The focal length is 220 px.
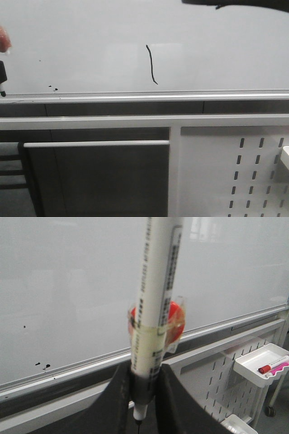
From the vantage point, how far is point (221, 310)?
0.457 meters

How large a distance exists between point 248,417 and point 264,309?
0.440m

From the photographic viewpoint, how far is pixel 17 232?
0.200 meters

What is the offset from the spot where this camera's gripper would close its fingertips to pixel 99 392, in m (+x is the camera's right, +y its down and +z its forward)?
(-0.065, 0.075, 0.203)

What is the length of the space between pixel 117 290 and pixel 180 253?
0.115 meters

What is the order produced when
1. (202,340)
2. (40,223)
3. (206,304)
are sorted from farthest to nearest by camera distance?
(202,340) → (206,304) → (40,223)

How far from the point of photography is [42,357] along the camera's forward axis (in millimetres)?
254

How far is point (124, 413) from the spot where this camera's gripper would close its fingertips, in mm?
38

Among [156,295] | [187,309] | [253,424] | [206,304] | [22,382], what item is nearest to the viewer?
[156,295]

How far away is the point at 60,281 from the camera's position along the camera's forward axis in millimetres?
238

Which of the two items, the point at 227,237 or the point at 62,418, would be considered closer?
the point at 62,418

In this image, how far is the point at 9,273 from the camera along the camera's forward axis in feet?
0.678

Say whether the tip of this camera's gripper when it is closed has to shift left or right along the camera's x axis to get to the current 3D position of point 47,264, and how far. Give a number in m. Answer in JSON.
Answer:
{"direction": "left", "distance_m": 0.096}

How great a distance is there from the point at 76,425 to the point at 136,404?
0.055 meters

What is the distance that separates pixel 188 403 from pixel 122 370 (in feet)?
0.113

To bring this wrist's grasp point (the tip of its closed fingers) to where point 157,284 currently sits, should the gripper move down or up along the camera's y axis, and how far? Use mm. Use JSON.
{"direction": "up", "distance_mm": 45}

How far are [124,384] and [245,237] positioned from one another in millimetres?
423

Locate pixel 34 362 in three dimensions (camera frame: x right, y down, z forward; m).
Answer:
(-0.123, 0.052, 0.250)

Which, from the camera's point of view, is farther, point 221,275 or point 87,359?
point 221,275

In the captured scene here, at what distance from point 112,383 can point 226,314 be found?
429 mm

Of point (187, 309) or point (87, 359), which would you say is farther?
point (187, 309)

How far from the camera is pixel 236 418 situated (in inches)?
27.11

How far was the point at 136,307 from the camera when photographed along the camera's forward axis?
9.5cm

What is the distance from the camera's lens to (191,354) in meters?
0.435

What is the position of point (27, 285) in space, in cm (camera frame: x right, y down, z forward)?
(-11.4, -3.0, 21.9)

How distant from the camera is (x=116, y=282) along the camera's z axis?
28.0 centimetres

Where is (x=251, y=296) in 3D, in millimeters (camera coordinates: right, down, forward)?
(246, -46, 516)
